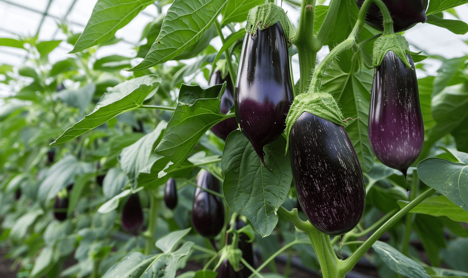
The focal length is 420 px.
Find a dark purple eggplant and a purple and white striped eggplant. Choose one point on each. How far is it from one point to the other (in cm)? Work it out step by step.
Dark purple eggplant: at (263, 87), depth: about 44.8 cm
Purple and white striped eggplant: at (395, 113), depth: about 45.9 cm
Difference in the image plane: about 14.9 cm
Depth difference = 45.9 - 44.8 = 1.1 cm
Total distance = sqrt(difference in the image plane^2 + depth difference^2) = sqrt(14.9^2 + 1.1^2) = 14.9 cm
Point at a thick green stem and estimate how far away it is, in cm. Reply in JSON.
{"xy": [381, 231], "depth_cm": 52.1}
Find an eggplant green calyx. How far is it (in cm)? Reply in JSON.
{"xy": [315, 108], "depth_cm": 43.8}
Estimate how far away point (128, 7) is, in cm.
55.2
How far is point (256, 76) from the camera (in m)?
0.454
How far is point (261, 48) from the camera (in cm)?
47.2
